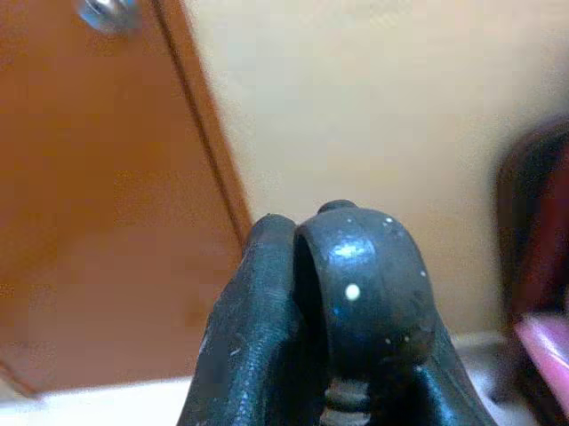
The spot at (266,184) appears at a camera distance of 61.2 centimetres.
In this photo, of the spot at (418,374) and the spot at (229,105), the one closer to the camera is the spot at (418,374).
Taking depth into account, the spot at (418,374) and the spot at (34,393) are 127.4 centimetres apart.
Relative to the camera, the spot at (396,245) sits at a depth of 6.0 centimetres.
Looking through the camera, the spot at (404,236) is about 6.3 centimetres away.
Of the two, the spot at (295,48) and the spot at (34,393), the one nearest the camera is the spot at (295,48).
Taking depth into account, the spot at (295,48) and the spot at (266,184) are 22.2 centimetres apart.
